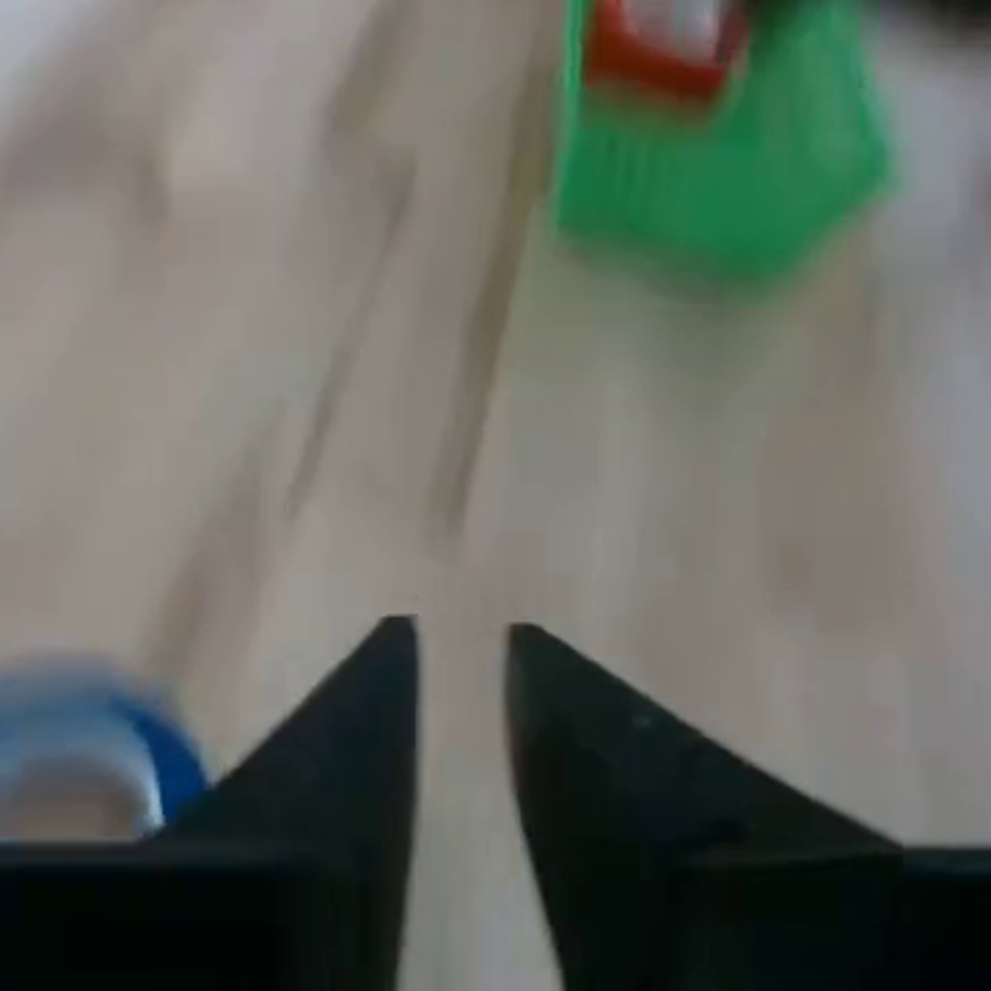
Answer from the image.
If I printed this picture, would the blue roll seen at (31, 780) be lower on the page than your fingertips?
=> Yes.
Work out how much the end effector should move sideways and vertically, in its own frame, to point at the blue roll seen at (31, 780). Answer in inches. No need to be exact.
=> Shift 4 in left and 3 in down.
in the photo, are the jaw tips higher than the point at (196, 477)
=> No.
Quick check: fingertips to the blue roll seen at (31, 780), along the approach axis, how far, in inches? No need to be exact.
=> Still 3 in.
